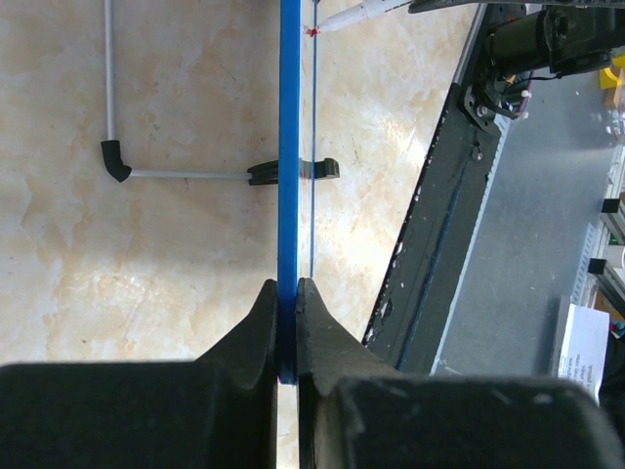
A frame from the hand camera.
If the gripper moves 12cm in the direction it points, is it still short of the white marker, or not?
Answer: yes
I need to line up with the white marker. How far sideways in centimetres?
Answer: 2.3cm to the right
